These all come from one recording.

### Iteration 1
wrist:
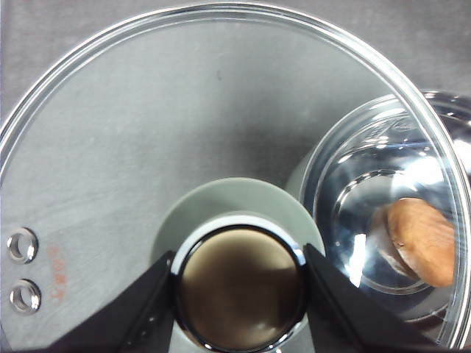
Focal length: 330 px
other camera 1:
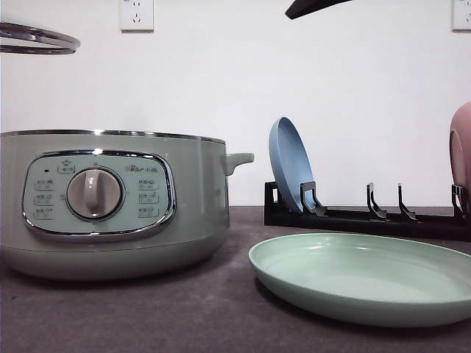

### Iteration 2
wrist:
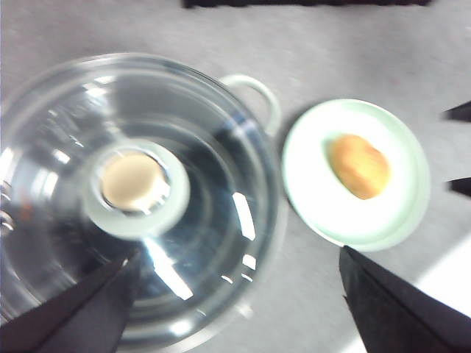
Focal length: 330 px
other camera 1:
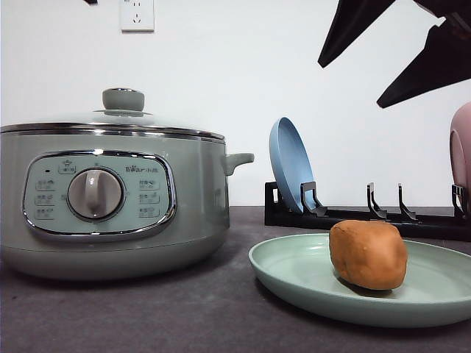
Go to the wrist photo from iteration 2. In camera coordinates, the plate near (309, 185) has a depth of 45.1 centimetres.
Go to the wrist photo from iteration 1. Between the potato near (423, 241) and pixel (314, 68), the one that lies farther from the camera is pixel (314, 68).
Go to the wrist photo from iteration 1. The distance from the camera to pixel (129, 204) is 43.4 centimetres.
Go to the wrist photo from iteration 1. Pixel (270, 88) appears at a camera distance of 47.0 centimetres.
